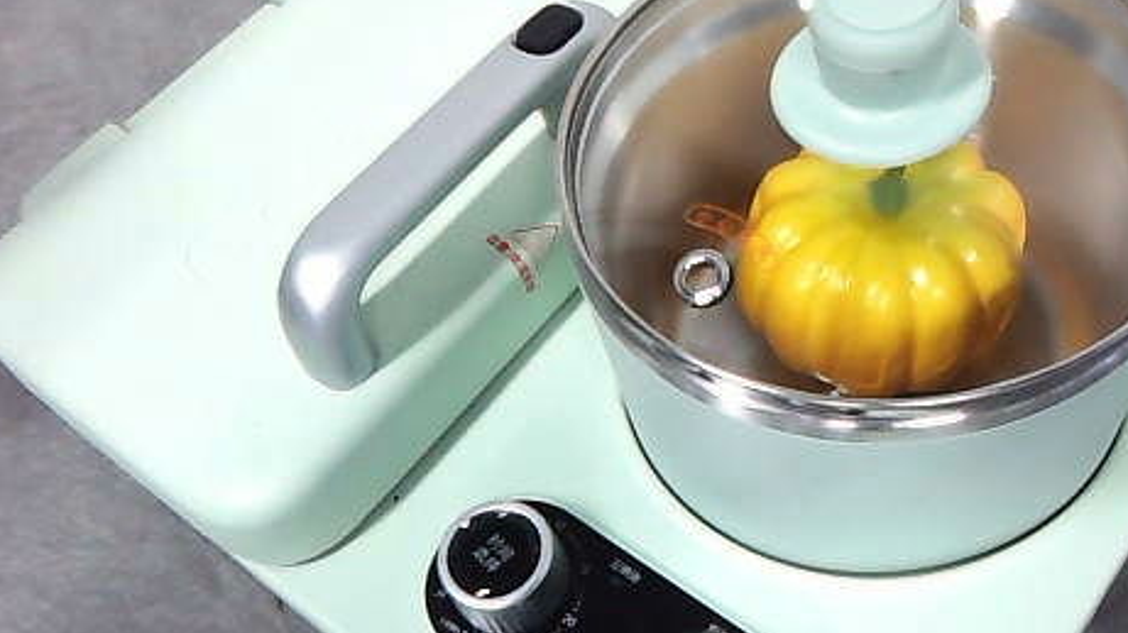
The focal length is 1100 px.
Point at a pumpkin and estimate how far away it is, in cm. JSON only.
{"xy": [874, 272], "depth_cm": 29.4}
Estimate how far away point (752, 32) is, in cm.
31.2
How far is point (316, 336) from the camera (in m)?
0.303
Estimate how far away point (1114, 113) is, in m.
0.278
